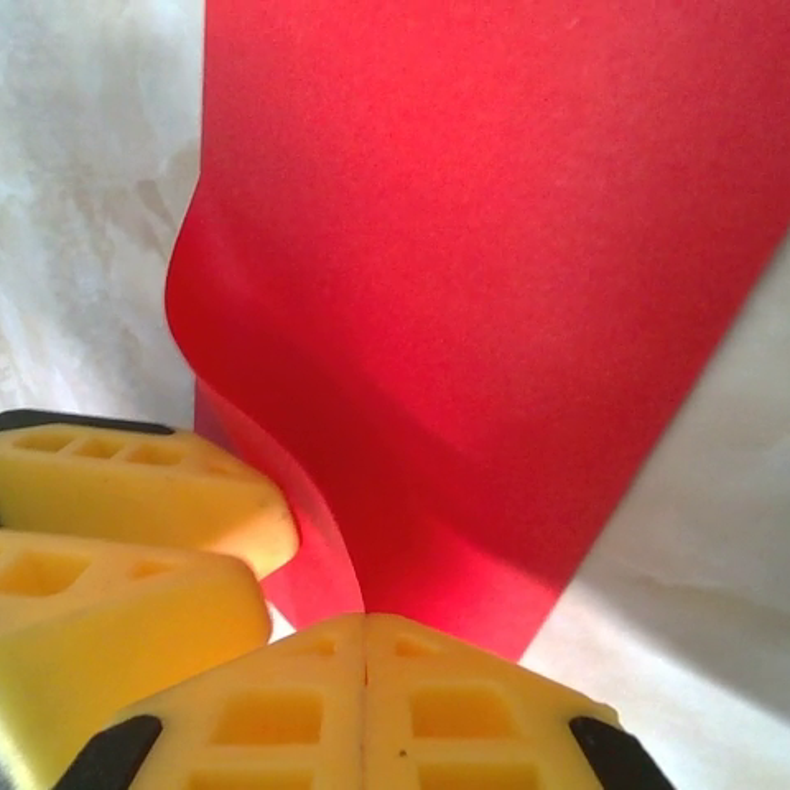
- Report fingertip-to-red paper sheet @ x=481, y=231 range. Reply in plain English.
- Distance from the fingertips to the red paper sheet: 6.0 cm.
